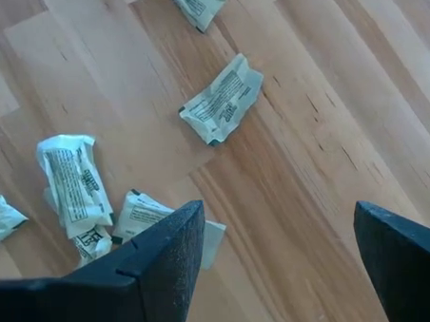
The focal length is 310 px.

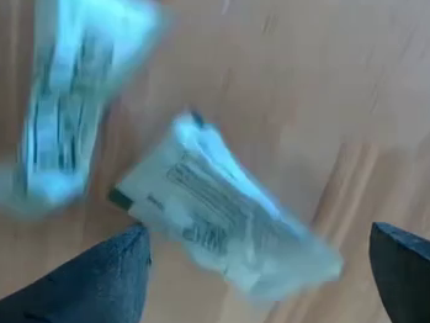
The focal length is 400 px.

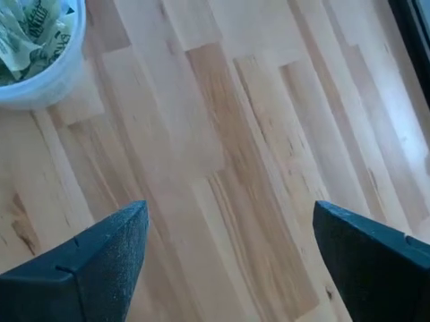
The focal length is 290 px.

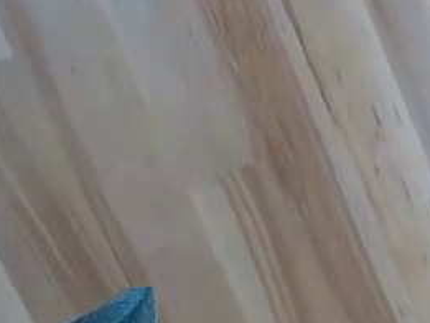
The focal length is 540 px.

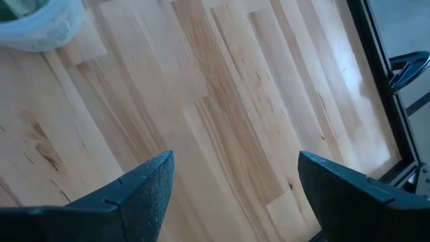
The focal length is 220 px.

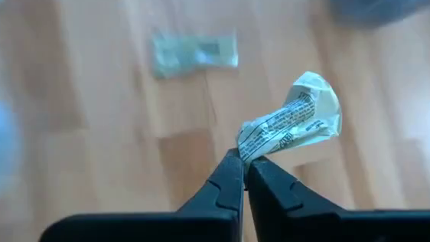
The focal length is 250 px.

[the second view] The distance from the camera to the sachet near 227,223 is 106 mm.
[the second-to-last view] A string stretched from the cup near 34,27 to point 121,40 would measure 98 mm.
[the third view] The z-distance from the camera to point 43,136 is 232 mm.
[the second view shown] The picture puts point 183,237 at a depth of 108 mm.
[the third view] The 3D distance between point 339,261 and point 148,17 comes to 263 mm.
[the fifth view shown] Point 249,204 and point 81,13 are 290 mm apart.
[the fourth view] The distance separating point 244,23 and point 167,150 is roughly 77 mm.
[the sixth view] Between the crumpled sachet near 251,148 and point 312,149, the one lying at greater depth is point 312,149.
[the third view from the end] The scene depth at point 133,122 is 259 mm.
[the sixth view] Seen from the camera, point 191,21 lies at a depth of 183 mm.
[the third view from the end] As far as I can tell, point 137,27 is 265 mm from the camera.
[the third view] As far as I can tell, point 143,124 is 259 mm from the camera.
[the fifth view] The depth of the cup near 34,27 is 142 mm.
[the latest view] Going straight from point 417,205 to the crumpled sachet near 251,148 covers 190 mm.
